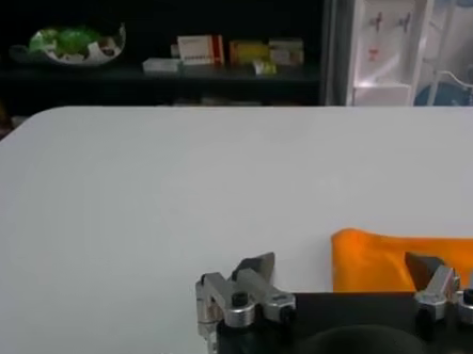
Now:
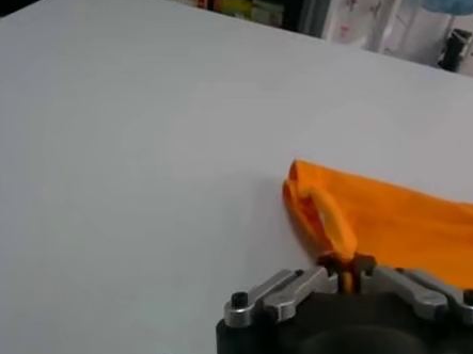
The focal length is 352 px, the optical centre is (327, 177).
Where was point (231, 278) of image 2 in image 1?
out of view
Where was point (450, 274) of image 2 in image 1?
out of view
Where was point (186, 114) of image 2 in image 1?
out of view
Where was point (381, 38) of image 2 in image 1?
[417, 54]
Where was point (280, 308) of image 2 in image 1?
moved
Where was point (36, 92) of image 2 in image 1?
out of view
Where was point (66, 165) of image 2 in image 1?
out of view
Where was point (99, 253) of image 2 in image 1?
out of view
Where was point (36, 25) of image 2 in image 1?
out of view
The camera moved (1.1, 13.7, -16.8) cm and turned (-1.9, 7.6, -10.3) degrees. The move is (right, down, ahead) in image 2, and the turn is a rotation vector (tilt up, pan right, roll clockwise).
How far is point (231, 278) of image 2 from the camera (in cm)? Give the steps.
In image 1: out of view, so can't triangulate
Depth ≈ 20.4 cm
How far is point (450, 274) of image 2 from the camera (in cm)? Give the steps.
In image 1: out of view, so can't triangulate
Depth ≈ 26.4 cm
